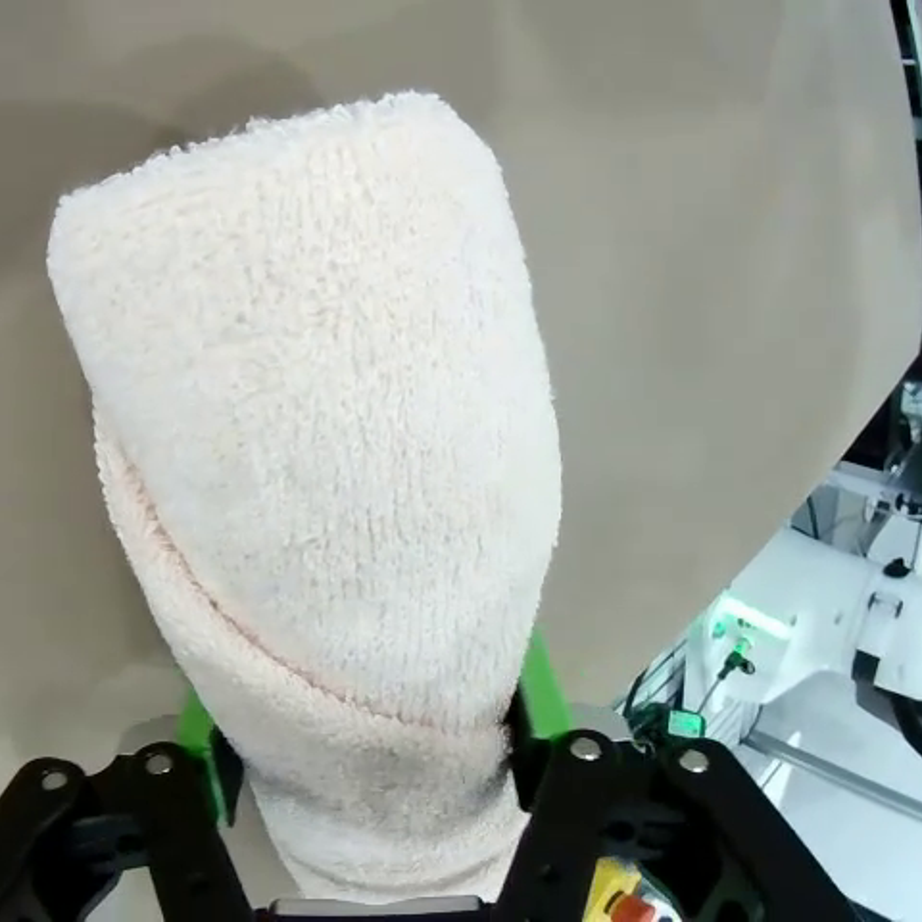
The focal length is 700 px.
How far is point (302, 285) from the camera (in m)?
0.08
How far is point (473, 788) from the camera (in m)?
0.12
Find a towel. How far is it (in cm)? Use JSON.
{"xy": [294, 298], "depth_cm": 8.3}
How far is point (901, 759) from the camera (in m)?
1.84
